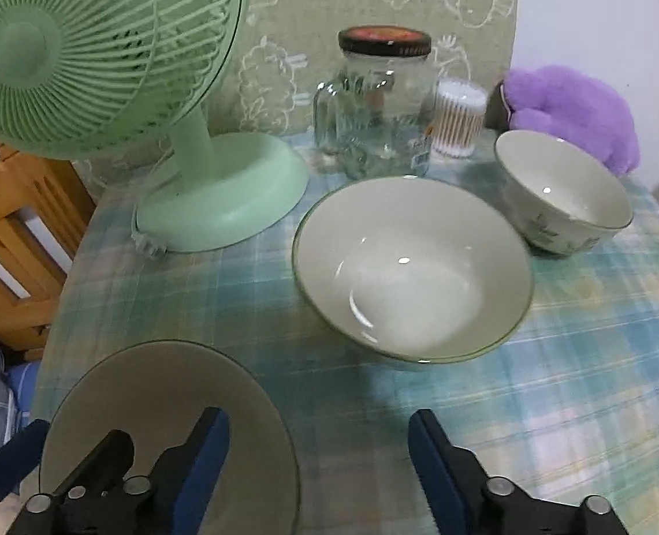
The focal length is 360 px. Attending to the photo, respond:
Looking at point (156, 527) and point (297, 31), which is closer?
point (156, 527)

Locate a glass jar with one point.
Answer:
(378, 101)

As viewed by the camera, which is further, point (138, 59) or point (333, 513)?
point (333, 513)

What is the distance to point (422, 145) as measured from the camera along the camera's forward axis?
290mm

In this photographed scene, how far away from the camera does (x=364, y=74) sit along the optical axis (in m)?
0.242

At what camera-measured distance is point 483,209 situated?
0.198 metres

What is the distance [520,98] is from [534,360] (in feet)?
0.982

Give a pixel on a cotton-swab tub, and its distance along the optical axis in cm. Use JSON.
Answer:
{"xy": [458, 119], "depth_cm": 32.4}

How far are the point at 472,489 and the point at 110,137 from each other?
24.2cm

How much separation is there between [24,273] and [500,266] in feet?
2.203

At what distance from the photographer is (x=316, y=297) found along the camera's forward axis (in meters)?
0.167

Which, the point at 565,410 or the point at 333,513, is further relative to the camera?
the point at 565,410

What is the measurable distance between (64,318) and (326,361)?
0.232m

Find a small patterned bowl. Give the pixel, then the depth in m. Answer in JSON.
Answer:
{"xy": [564, 194], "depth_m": 0.270}

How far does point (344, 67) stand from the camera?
25.0 cm

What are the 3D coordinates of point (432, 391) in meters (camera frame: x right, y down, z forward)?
(0.062, 0.072, 0.196)

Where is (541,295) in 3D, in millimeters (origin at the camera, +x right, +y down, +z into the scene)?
(162, 15, 238)

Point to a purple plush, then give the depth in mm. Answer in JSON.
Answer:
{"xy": [579, 109], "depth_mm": 309}

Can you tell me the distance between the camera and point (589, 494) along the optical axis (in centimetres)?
14.0

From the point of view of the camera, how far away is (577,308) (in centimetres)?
22.9

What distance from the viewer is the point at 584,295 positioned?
236 mm

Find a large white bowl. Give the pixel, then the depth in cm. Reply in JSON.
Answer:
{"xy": [412, 276], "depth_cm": 22.1}

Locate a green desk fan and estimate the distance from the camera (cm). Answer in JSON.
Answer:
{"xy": [216, 202], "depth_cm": 29.3}
